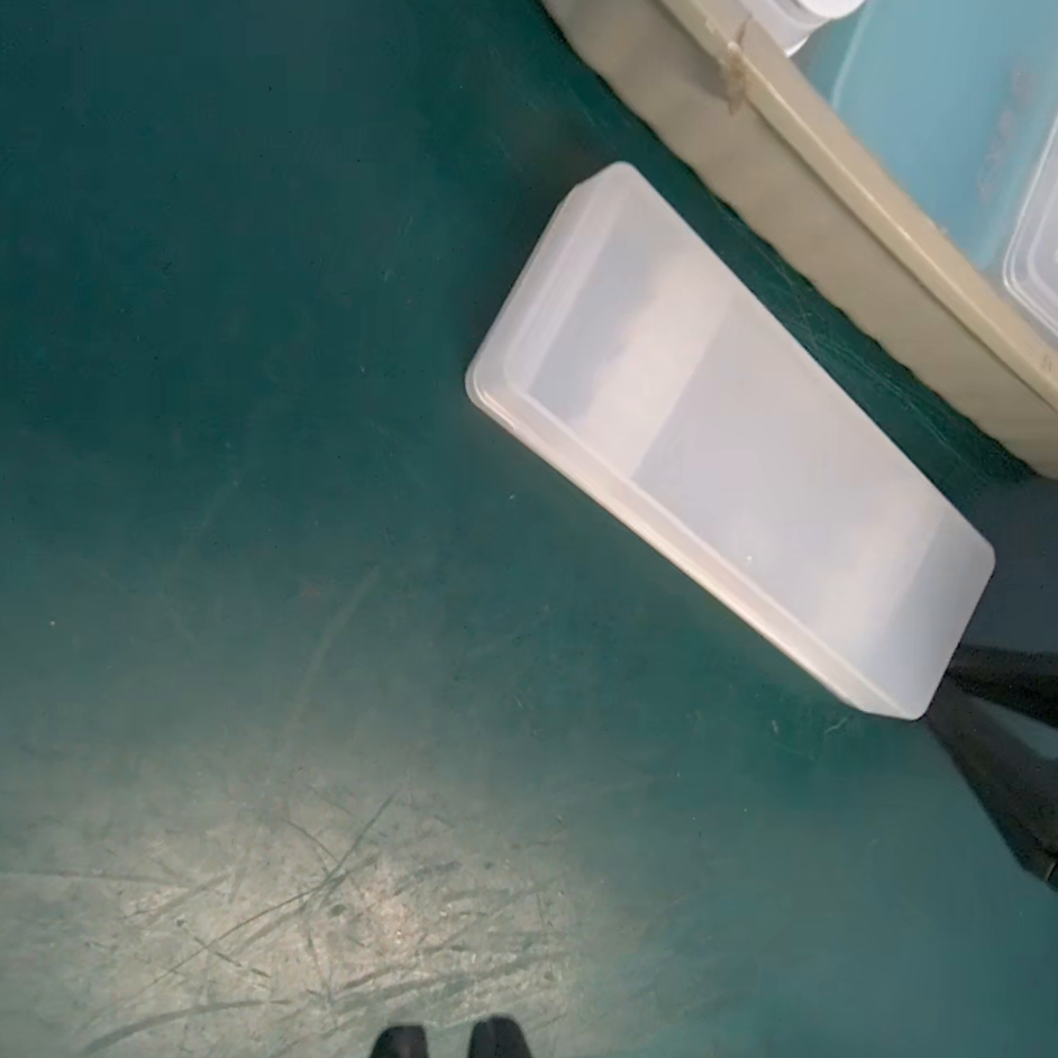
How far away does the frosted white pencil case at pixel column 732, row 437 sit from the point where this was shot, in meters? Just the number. 0.229
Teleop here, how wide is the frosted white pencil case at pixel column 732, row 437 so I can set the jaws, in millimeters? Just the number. 74
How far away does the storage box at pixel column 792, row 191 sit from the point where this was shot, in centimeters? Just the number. 20.6
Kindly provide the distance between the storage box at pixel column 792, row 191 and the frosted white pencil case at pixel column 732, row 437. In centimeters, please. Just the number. 6.4
